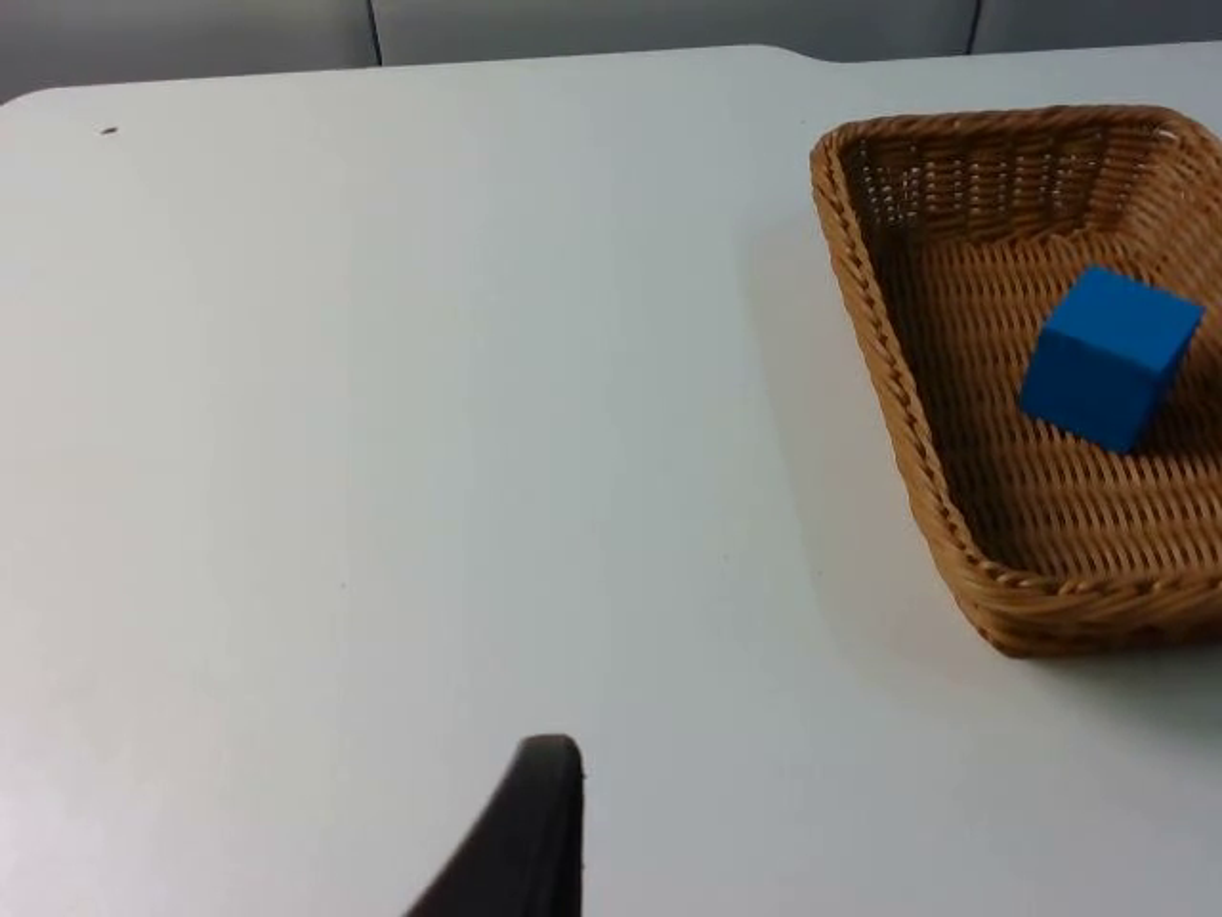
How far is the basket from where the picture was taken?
About 516mm
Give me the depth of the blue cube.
About 493mm
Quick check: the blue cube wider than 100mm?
No
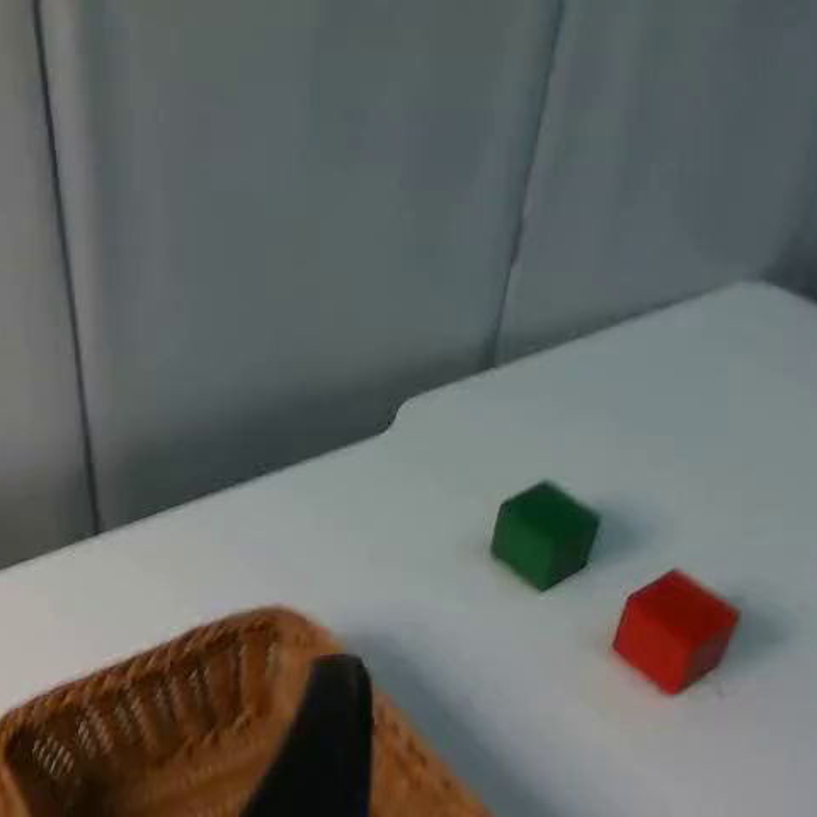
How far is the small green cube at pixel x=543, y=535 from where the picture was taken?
About 715mm
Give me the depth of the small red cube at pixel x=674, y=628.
About 646mm
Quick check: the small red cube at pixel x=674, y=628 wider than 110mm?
No
